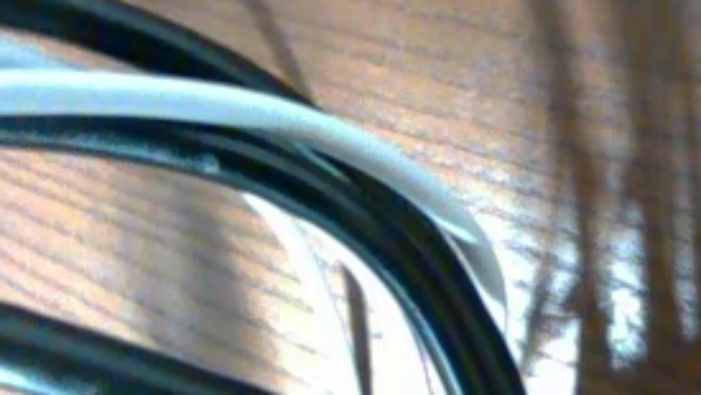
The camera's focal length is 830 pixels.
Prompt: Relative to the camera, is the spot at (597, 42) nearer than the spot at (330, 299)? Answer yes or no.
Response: yes

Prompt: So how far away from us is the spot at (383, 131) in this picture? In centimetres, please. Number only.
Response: 11.4

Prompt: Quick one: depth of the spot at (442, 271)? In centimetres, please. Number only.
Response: 8.3

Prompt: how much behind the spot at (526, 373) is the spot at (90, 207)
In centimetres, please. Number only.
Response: 4.9

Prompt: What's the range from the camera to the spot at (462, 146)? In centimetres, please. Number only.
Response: 10.7

